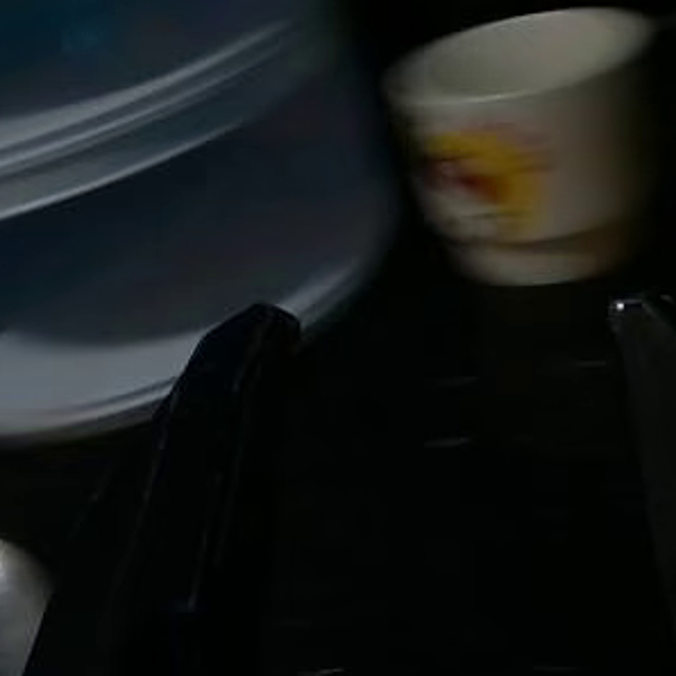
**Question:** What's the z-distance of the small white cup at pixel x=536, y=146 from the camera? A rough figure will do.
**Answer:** 33 centimeters

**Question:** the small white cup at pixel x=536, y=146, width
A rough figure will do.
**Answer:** 9 centimeters

